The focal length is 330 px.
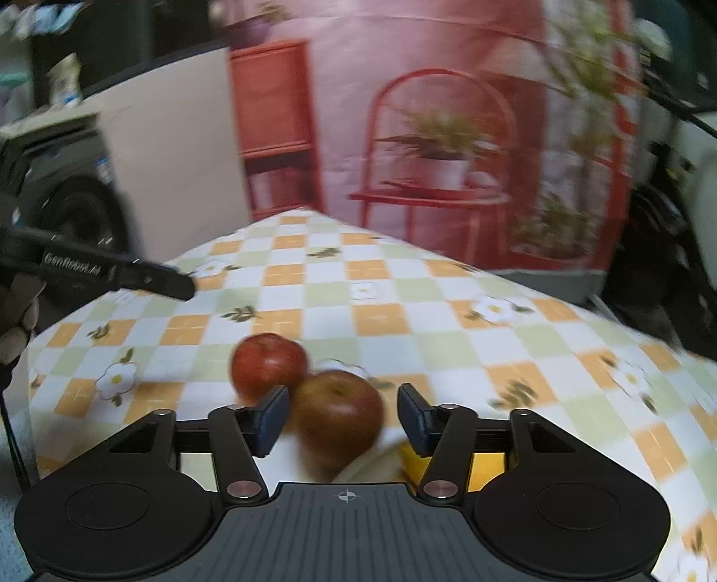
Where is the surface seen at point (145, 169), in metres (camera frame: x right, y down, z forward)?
(-0.765, -0.559, 1.039)

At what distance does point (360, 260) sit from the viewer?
18.35 inches

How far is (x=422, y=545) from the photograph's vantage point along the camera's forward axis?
0.041 m

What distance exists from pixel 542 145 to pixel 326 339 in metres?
0.882

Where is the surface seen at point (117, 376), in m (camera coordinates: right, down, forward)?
(-0.241, 0.067, 0.292)

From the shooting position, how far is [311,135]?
0.755 metres

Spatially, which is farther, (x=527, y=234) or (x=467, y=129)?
(x=527, y=234)

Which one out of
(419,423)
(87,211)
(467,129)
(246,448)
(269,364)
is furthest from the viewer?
(87,211)

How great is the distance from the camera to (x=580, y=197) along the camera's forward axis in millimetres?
821

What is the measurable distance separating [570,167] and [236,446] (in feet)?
3.640

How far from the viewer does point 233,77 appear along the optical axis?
0.651 metres

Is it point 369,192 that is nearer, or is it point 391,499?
point 391,499

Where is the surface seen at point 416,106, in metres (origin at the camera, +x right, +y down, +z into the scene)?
(0.183, -0.521, 0.712)

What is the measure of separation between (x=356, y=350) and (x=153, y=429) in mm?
246

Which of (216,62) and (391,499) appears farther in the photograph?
(216,62)

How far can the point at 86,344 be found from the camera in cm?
33.7

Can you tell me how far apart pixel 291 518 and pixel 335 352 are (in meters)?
0.266

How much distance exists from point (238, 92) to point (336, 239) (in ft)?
1.718

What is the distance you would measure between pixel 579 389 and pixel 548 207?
2.757 feet

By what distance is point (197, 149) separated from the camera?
1023mm

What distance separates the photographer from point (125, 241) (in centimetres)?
107.8

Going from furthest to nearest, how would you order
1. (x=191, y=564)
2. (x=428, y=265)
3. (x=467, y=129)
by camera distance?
(x=467, y=129) → (x=428, y=265) → (x=191, y=564)

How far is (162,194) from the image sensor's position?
1.108 m
